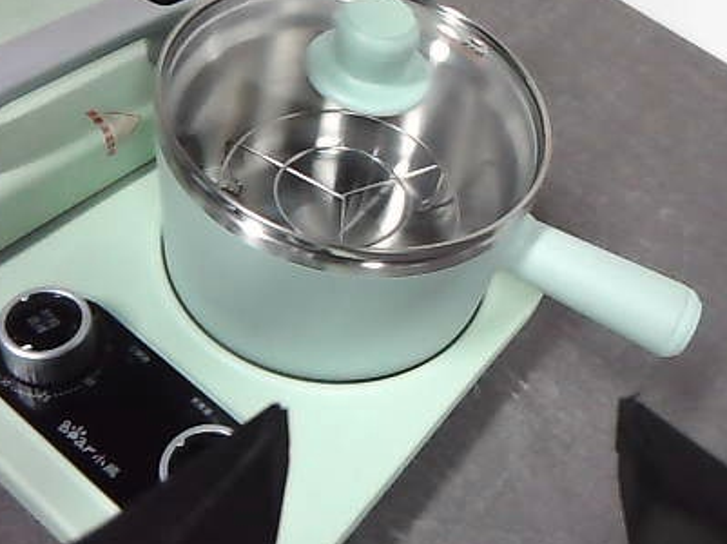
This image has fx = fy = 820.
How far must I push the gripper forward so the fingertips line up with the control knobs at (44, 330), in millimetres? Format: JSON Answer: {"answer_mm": 169}
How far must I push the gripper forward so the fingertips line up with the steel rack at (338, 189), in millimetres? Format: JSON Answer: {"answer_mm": 255}
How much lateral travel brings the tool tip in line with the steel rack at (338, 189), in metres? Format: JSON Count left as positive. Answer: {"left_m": 0.053}
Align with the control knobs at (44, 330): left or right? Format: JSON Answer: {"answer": "left"}
